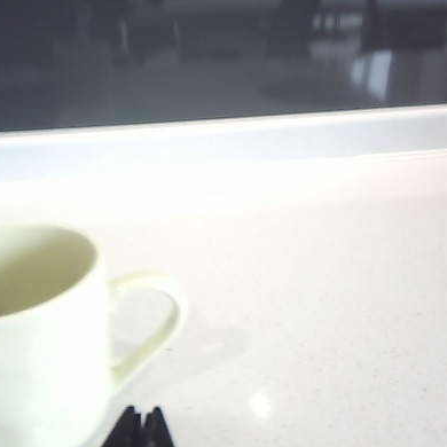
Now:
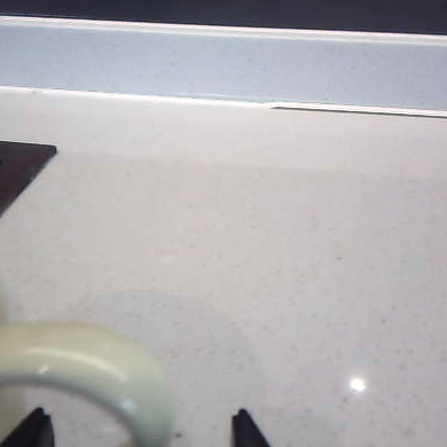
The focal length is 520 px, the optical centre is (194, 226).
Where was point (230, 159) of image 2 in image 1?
[145, 220]
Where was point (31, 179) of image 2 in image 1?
hidden
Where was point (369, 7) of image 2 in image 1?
[212, 111]
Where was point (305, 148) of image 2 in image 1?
[190, 206]
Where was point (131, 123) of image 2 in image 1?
[66, 207]
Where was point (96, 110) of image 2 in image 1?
[36, 202]
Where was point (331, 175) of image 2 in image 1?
[211, 220]
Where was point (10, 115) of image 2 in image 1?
out of view
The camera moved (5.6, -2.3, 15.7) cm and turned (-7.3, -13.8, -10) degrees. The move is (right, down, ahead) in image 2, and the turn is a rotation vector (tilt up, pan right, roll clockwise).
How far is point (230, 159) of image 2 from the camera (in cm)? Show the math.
Match in image 1: (145, 220)
Lens distortion: small
Without the rotation = (145, 220) rotated by (7.3, 13.8, 10) degrees = (278, 156)
Shift in x = 278 − 230 = 48 px
Pixels from centre = 278 − 194 = 84 px
Depth = (focal length × move right − pixels from centre × move ahead) / shift = (520 × 5.6 − 84 × 15.7) / 48 = (2912 − 1318.8) / 48 = 1593.2 / 48 = 33.2 cm
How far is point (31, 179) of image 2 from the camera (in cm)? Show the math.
Match in image 1: hidden, so can't triangulate
Estimated depth ≈ 30.6 cm
